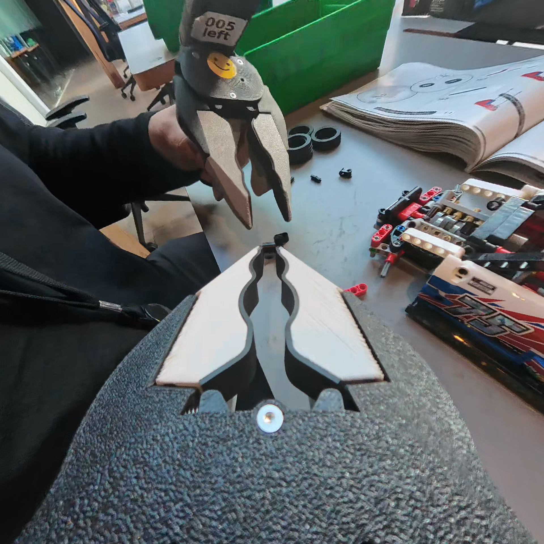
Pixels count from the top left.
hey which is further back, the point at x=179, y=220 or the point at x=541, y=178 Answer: the point at x=179, y=220
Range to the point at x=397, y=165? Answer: 27.6 centimetres
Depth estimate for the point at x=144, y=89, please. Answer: 52.5 centimetres
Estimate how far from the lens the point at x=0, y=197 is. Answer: 16.9 centimetres
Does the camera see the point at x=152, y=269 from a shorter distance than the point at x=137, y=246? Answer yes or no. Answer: yes
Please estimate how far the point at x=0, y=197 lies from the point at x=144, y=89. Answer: 51.8 centimetres
